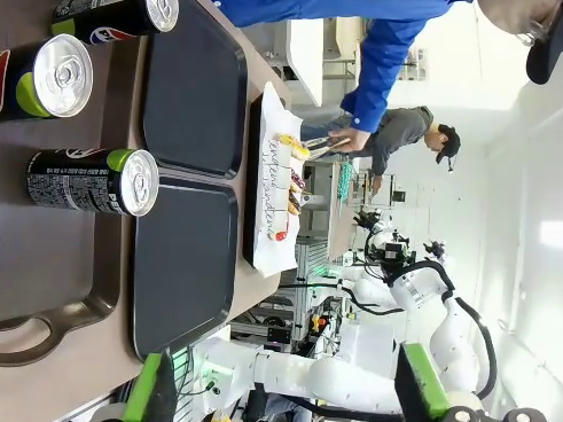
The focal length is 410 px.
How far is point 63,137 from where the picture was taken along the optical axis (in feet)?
1.197

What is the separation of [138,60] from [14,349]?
0.327 m

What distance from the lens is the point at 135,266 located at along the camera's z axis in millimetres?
500

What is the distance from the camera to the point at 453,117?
437.2 centimetres

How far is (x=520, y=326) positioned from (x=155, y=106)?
391.6 centimetres

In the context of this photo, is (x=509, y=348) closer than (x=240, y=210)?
No

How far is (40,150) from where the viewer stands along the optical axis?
0.336 metres

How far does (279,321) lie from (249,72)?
2.260 metres

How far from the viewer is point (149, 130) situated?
516 mm

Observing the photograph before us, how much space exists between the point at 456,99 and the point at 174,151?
4307 millimetres

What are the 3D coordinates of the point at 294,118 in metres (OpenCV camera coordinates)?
(0.031, -0.231, 1.016)

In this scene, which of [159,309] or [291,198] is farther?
[291,198]

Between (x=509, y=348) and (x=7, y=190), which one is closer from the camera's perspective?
(x=7, y=190)

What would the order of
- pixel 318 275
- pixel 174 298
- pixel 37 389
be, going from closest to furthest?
pixel 37 389, pixel 174 298, pixel 318 275

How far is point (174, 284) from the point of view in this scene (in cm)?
60.9

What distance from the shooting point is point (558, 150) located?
2957 millimetres

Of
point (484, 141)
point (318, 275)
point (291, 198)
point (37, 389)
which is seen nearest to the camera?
point (37, 389)

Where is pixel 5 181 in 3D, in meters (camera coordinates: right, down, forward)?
(-0.235, -0.028, 0.299)

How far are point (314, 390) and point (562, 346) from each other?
2.657 metres

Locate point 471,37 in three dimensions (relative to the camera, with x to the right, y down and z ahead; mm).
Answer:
(2052, -1909, 3910)

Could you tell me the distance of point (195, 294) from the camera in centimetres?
67.7

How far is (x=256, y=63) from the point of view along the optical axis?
0.885 m

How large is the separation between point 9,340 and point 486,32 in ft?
15.584
